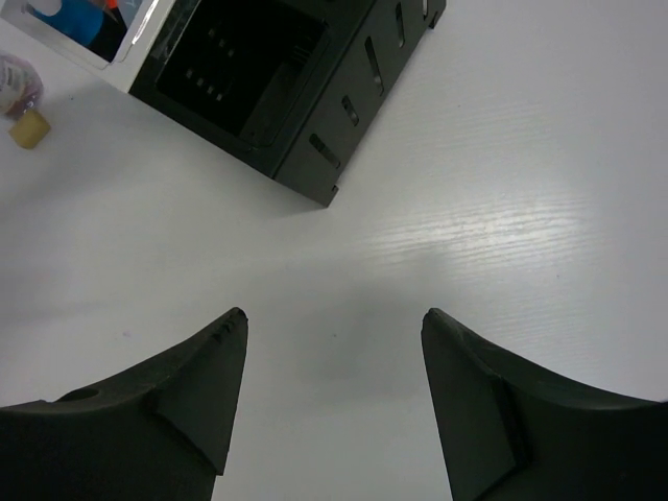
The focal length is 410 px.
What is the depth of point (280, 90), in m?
0.331
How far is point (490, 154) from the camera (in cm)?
32.0
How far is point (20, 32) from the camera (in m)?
0.410
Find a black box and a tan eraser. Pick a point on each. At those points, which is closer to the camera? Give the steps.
Black box: at (324, 136), depth ≈ 24.9 cm
Tan eraser: at (29, 127), depth ≈ 39.4 cm
Compare the depths: 24.9 < 39.4
Closer: black box
